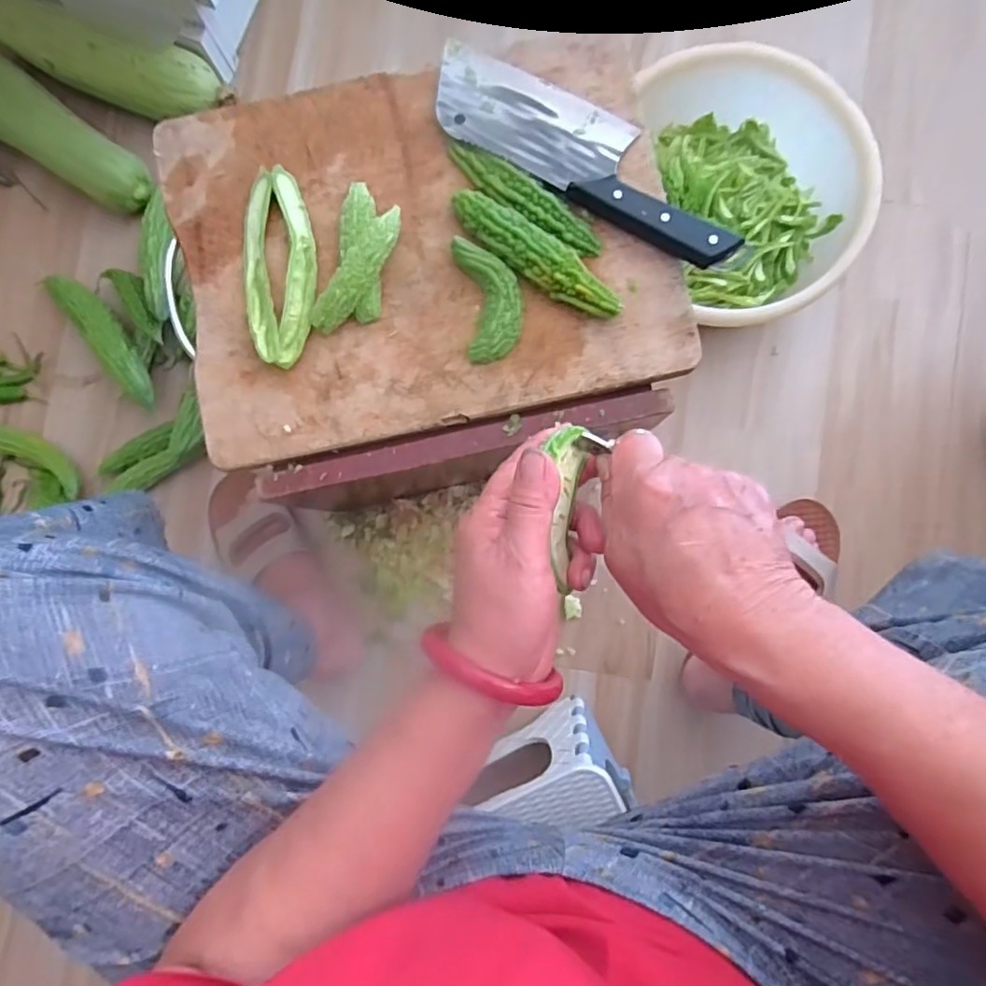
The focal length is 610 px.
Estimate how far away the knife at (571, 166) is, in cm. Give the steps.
Edge pixels: (438, 76), (743, 242)
Actual span parallel to the image plane ≈ 27.5 cm
Apparent span = √((743 − 438)² + (242 − 76)²) = 347 px
Depth = focal length × actual span ÷ apparent span = 610 × 27.5 ÷ 347 = 48.3 cm
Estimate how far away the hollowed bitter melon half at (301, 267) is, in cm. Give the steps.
Edge pixels: (280, 165), (280, 368)
Actual span parallel to the image plane ≈ 16.2 cm
Apparent span = 368 − 165 = 203 px
Depth = focal length × actual span ÷ apparent span = 610 × 16.2 ÷ 203 = 48.7 cm
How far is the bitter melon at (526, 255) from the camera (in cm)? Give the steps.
Edge pixels: (453, 198), (619, 313)
Actual span parallel to the image plane ≈ 15.5 cm
Apparent span = √((619 − 453)² + (313 − 198)²) = 202 px
Depth = focal length × actual span ÷ apparent span = 610 × 15.5 ÷ 202 = 46.8 cm
